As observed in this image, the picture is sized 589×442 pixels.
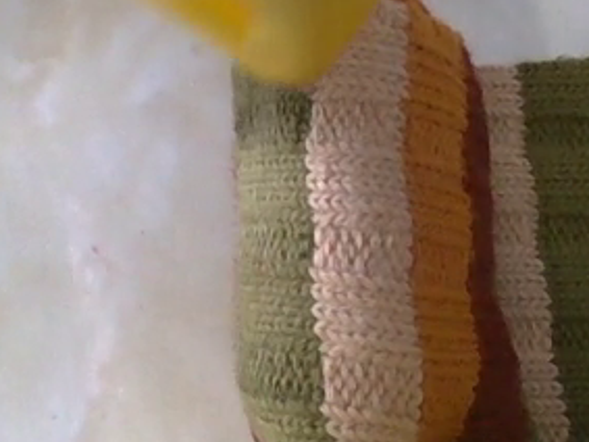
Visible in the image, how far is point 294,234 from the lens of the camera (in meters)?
0.085

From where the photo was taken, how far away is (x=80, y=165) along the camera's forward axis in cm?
12.9

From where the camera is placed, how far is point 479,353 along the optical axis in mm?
100

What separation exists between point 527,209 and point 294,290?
0.131 ft

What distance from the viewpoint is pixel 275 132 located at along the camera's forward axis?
0.285ft

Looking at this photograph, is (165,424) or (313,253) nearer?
(313,253)

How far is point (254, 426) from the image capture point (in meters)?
0.086

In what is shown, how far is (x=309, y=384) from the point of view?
0.268ft

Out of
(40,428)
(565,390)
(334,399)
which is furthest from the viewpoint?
(40,428)

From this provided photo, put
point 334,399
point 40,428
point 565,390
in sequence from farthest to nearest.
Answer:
point 40,428
point 565,390
point 334,399

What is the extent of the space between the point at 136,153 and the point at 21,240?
2.2 cm

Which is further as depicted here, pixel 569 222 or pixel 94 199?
pixel 94 199

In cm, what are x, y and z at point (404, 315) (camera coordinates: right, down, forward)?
(1.2, 1.0, 8.6)

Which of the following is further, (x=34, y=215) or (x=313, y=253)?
(x=34, y=215)

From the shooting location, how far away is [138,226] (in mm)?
125

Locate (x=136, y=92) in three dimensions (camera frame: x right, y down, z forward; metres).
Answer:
(-0.025, -0.020, 0.130)

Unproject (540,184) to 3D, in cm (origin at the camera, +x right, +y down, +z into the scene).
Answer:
(3.3, -0.5, 10.8)

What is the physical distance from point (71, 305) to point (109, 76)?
36 mm

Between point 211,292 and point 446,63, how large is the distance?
1.90 inches

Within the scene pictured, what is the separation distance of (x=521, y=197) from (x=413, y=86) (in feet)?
0.087

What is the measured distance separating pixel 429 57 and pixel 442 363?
0.035m

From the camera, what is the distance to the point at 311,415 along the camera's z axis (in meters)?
0.081

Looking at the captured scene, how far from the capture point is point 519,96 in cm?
11.2
